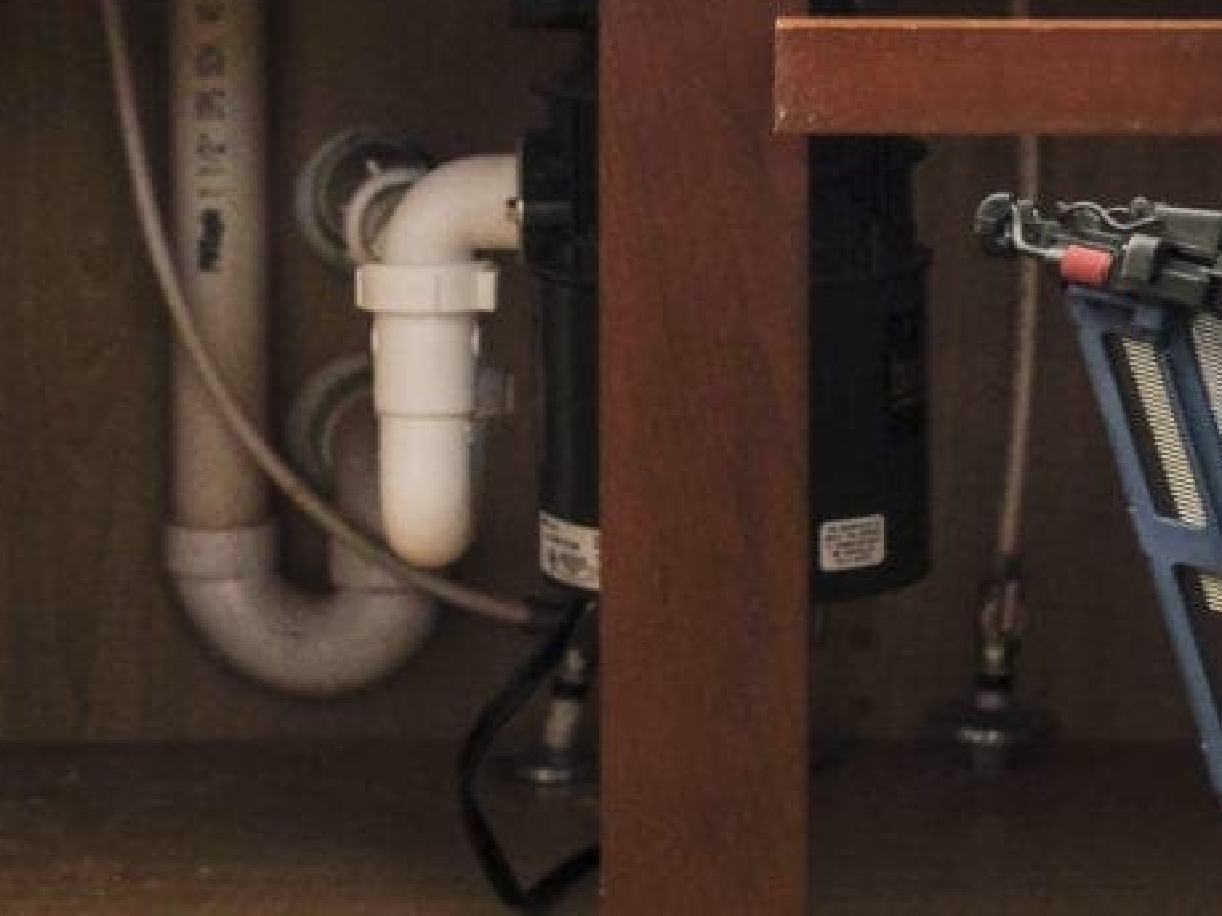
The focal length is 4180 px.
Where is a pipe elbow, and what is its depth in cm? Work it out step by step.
Position in the image: (437, 347)
Opposite edges: (416, 560), (453, 161)
Apparent span = √((453 - 416)² + (560 - 161)²) = 401 px
Real span ≈ 16.6 cm
Distance from the camera = focal length × real span / apparent span = 4180 × 16.6 / 401 = 173.0 cm
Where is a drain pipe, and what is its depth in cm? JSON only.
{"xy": [243, 355], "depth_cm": 191.3}
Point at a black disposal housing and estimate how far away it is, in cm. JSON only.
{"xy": [842, 326], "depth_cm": 172.0}
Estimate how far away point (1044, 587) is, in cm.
194.0
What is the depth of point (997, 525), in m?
1.93
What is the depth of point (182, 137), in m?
1.90
